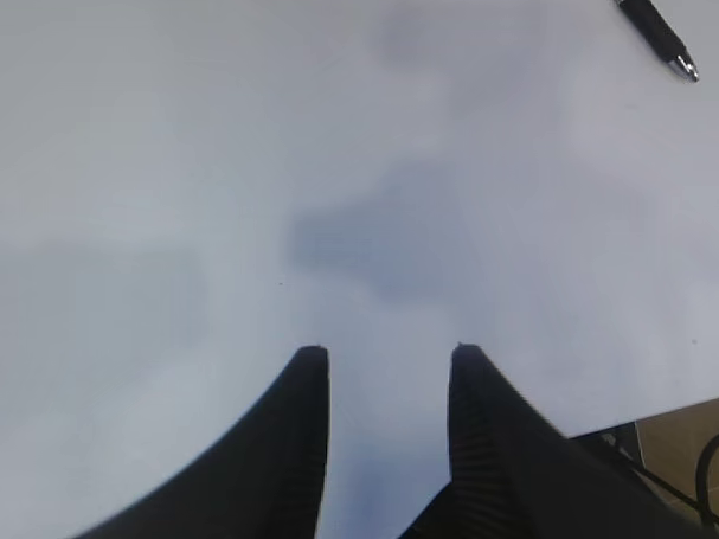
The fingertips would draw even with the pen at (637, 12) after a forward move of 20.5 centimetres.
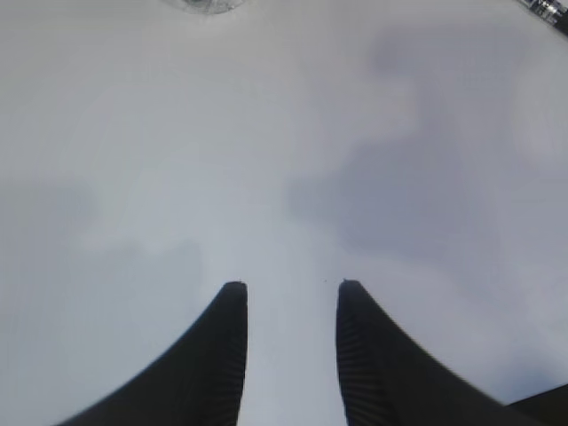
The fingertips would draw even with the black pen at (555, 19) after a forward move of 19.1 centimetres.
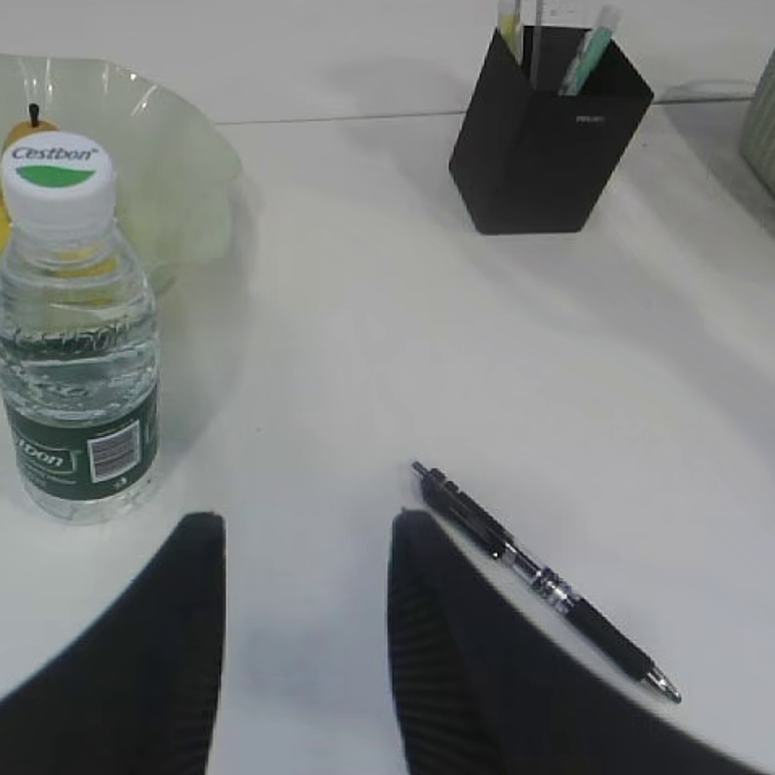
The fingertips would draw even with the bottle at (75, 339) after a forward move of 14.4 centimetres.
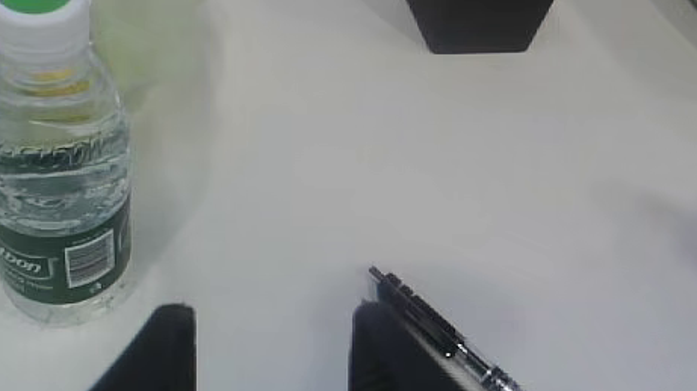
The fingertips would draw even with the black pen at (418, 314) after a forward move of 21.7 centimetres.
